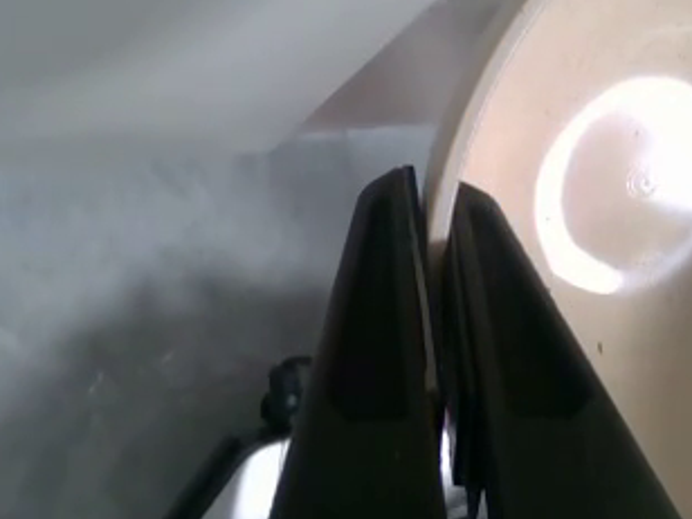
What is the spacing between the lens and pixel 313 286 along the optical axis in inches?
32.81

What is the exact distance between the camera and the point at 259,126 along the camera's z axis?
1.795 feet

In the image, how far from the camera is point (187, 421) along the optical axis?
30.47 inches

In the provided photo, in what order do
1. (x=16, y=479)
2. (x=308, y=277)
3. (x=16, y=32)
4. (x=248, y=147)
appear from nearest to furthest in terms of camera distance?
(x=16, y=32), (x=248, y=147), (x=16, y=479), (x=308, y=277)

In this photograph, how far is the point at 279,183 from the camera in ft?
2.710

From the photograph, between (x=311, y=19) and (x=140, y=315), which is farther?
(x=140, y=315)

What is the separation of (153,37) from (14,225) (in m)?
0.462

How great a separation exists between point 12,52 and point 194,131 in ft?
0.662

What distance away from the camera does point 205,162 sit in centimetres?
79.6

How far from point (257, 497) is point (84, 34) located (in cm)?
36.4

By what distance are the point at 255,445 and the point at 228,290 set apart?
26.2 cm

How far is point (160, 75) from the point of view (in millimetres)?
389

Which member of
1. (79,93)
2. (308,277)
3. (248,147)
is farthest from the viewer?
(308,277)

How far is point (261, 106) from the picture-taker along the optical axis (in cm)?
48.7

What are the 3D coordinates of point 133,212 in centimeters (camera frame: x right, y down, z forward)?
(-21.9, -4.9, 76.6)

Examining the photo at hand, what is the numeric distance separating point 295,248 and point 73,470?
319 mm

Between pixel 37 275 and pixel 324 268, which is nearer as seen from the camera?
pixel 37 275

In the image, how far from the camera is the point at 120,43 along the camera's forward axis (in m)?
0.338

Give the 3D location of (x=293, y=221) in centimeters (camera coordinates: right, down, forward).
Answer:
(-5.9, -4.3, 82.8)

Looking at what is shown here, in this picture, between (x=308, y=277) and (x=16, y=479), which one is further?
(x=308, y=277)

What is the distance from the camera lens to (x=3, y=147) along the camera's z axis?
1.577 ft

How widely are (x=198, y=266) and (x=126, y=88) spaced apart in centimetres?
40.1

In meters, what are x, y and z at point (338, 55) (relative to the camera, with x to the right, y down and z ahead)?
(-0.004, -0.113, 0.402)
